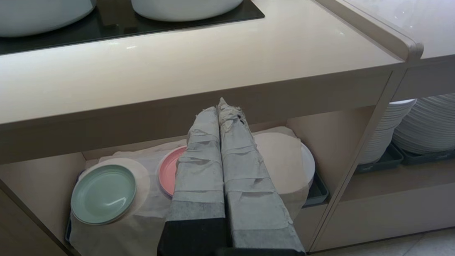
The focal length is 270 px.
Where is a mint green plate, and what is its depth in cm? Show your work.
Position in the image: (103, 194)
Edges: (72, 194), (135, 194)
Apparent span = 135 - 72 = 63 px
True span ≈ 18.6 cm
Depth = focal length · true span / apparent span = 270 · 18.6 / 63 = 79.7 cm
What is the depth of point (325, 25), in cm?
58.7
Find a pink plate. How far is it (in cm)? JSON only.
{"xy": [168, 163], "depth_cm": 84.1}
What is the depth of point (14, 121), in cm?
42.7
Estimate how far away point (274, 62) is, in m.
0.490
